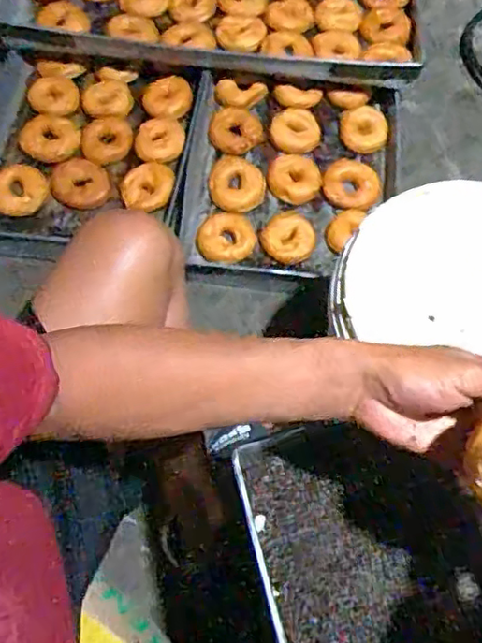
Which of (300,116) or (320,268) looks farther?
(300,116)

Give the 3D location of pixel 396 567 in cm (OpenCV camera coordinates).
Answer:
(12.7, 20.0, 50.4)

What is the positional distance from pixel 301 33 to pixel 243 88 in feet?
0.534

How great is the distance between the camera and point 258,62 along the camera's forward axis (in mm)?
1131

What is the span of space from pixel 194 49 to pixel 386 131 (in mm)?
402

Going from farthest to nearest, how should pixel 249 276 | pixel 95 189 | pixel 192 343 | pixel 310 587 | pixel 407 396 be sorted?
pixel 95 189 > pixel 249 276 > pixel 310 587 > pixel 192 343 > pixel 407 396

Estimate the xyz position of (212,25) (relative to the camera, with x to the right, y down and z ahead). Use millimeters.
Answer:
(-57, -604, 1196)

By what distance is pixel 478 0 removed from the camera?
136.3 centimetres

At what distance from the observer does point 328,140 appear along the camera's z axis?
3.822 ft

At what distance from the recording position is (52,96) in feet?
3.992

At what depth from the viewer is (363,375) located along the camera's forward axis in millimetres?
392

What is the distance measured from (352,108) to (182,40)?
0.363 metres

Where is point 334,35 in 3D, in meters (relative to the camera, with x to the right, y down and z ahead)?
(0.186, -0.570, 1.166)

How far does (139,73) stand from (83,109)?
135mm

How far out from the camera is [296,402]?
0.412 m

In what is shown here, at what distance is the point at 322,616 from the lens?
19.12 inches

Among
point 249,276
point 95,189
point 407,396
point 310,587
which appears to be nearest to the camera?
point 407,396

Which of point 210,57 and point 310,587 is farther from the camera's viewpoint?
point 210,57

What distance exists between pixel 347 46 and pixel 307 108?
0.480ft

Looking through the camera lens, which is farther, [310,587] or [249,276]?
[249,276]

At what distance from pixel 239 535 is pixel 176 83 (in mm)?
861

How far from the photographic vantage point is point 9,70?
46.39 inches

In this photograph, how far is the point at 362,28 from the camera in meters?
1.168
